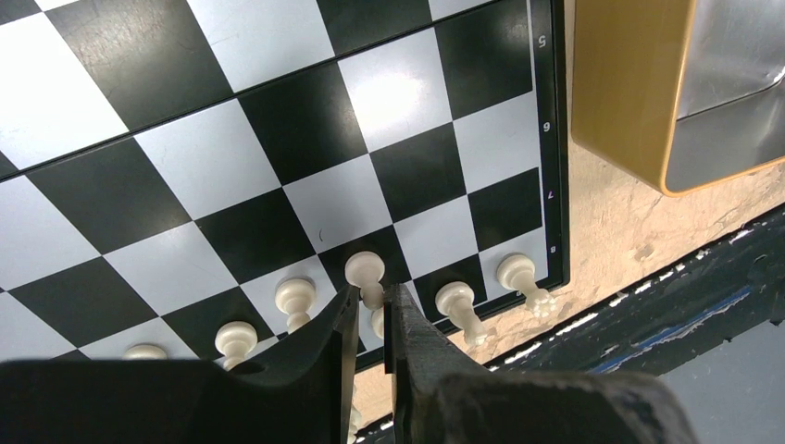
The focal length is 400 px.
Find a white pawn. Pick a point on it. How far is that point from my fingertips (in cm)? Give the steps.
Where the fingertips would meet: at (377, 293), depth: about 14.8 cm
White pawn: at (456, 293), depth: about 17.6 cm
Ahead = object depth - fingertip depth = 17.6 - 14.8 = 2.8 cm
Right of the fingertips: about 3.4 cm
Down from the fingertips: about 0.5 cm
Straight-line distance = sqrt(ahead^2 + right^2 + down^2) = sqrt(2.8^2 + 3.4^2 + 0.5^2) = 4.4 cm
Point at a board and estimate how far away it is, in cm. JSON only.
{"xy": [246, 139], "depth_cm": 12.3}
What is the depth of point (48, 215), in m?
0.119
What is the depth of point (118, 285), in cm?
13.7
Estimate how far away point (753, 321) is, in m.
0.302
